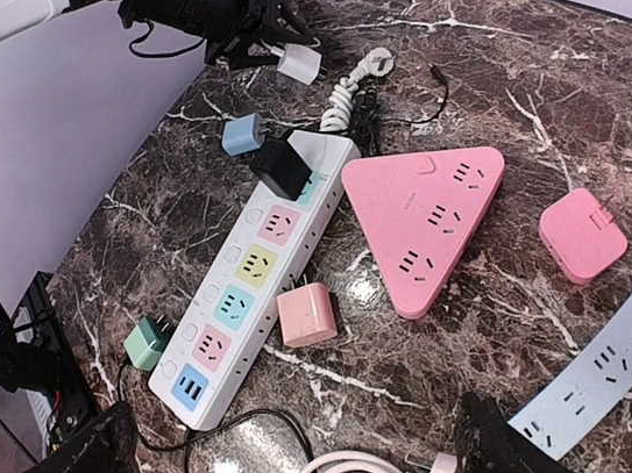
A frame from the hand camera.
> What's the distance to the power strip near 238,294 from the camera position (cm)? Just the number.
34.4
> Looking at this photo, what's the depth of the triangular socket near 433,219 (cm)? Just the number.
29.2
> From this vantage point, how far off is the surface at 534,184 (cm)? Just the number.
30.1
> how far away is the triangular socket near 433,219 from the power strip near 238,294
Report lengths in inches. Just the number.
7.0
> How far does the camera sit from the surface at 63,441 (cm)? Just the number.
38.7
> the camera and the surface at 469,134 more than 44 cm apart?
No.
